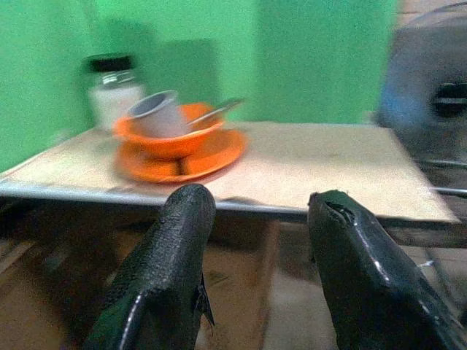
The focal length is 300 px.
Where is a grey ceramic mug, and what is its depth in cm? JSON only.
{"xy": [157, 117], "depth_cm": 42.1}
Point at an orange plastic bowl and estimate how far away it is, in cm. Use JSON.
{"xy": [179, 147], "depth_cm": 42.9}
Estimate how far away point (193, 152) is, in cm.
46.3
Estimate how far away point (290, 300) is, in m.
0.968
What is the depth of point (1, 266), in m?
0.514
